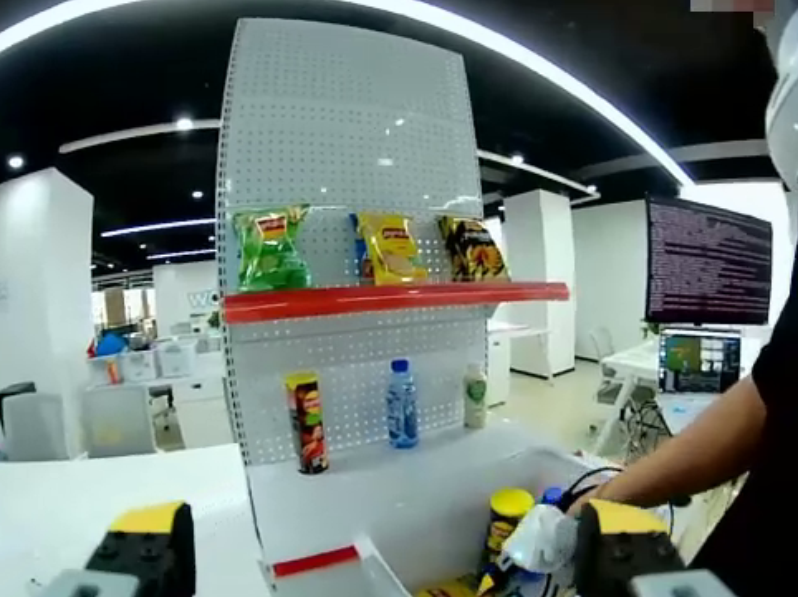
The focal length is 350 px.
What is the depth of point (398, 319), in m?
0.864
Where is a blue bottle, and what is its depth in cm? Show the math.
Pixel: (403, 432)
Edge pixels: (403, 359), (403, 447)
Span in pixels = 447 − 359 = 88 px
True span ≈ 20.8 cm
Depth = focal length × true span / span in pixels = 350 × 20.8 / 88 = 82.7 cm
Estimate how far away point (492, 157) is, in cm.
320.7
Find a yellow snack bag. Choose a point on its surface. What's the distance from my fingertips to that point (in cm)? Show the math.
Where the fingertips would meet: pixel (380, 475), depth ≈ 12.4 cm
Yellow snack bag: pixel (388, 238), depth ≈ 69.6 cm
Ahead = object depth − fingertip depth = 69.6 − 12.4 = 57.2 cm
Right of the fingertips ≈ 0.5 cm
Down from the fingertips ≈ -26.1 cm
Straight-line distance = √(ahead² + right² + down²) = √(57.2² + 0.5² + (-26.1)²) = 62.9 cm
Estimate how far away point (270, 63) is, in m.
0.637
